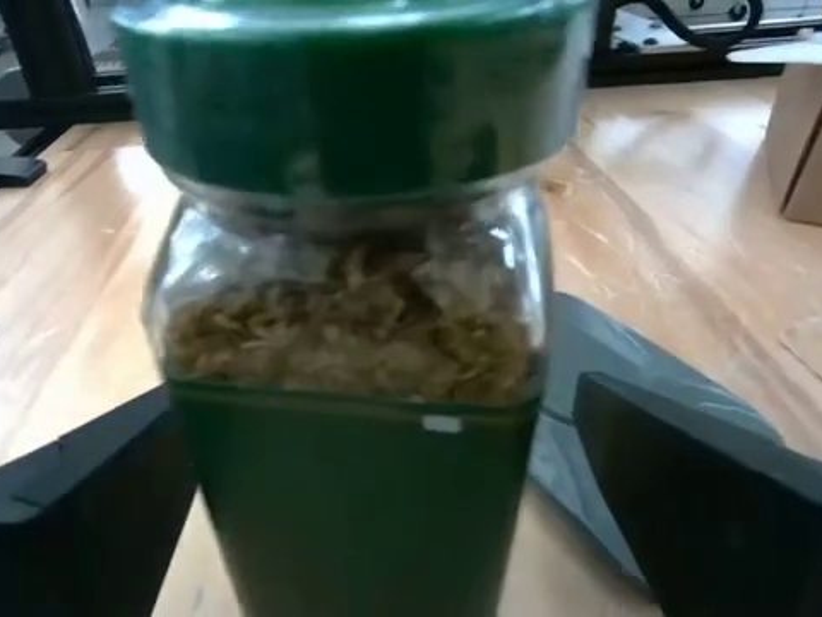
Prompt: how much sideways and how much vertical for the gripper to target the green jar @ (353, 120)
Round it. Tell me briefly.
Response: Needs 1 cm left and 5 cm up to point at the green jar @ (353, 120).

